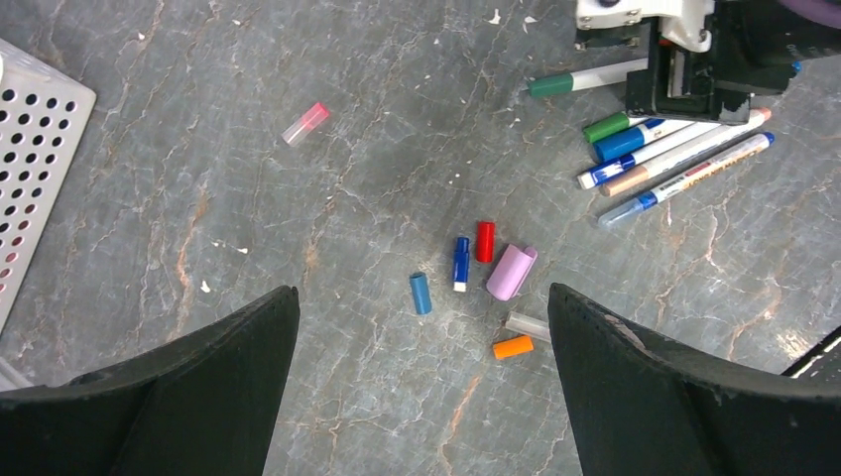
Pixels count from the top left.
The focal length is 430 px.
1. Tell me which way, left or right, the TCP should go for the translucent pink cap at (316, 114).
Left
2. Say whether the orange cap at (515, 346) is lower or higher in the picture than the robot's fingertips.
Lower
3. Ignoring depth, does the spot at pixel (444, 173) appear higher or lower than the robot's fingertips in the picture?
Higher
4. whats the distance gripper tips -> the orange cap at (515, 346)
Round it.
Roughly 0.21 m
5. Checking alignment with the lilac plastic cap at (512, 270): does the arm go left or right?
Right
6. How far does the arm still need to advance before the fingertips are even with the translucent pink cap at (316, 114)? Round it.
Roughly 0.20 m
